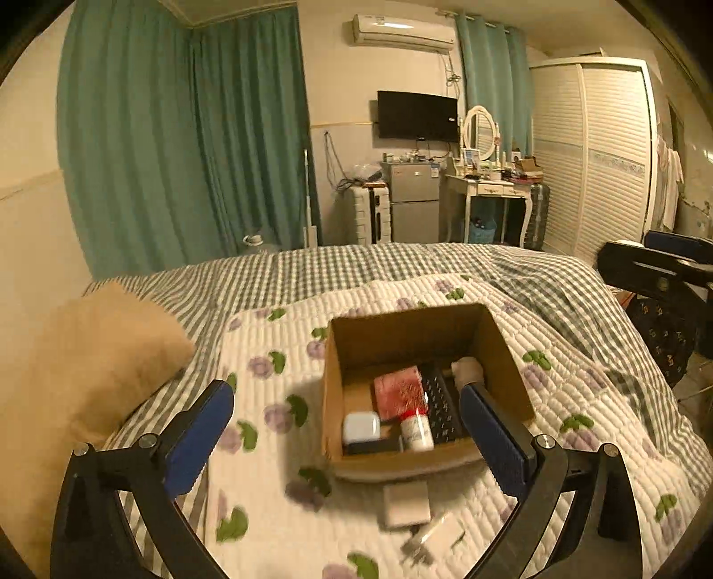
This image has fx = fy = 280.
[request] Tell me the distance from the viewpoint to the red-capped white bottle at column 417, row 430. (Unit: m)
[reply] Roughly 0.306 meters.
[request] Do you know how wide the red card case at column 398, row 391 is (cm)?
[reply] Roughly 6.9 centimeters.
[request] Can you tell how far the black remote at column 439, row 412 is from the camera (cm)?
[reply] Roughly 33.0 centimeters.
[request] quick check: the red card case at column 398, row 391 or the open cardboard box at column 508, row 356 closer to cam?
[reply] The open cardboard box.
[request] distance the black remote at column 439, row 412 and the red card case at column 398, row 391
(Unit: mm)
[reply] Roughly 66 millimeters.
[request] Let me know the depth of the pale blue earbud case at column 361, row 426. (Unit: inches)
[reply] Roughly 13.0 inches.
